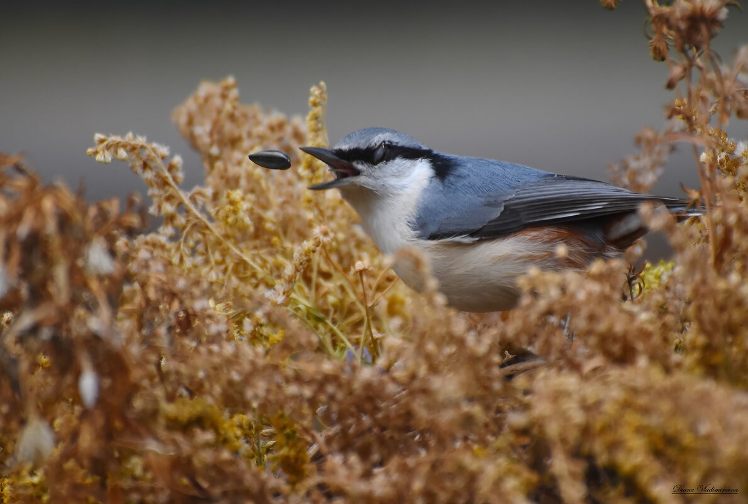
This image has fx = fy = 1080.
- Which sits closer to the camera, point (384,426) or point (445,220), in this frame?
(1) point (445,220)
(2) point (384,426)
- 2
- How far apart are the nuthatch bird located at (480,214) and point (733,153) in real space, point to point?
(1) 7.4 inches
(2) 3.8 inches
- 2
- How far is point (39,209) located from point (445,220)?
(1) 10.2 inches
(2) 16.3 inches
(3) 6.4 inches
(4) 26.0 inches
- 3
